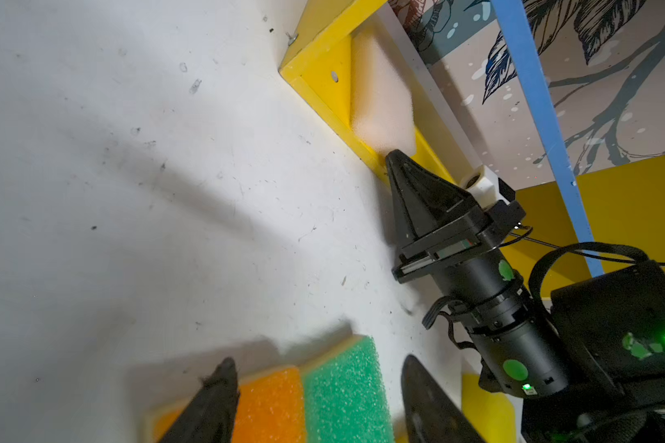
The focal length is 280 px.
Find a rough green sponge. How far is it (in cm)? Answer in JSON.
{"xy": [346, 407], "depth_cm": 16.6}
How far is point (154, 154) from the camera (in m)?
0.136
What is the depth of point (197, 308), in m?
0.135
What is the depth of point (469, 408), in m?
0.307
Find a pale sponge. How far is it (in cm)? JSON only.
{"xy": [381, 114], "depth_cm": 24.4}
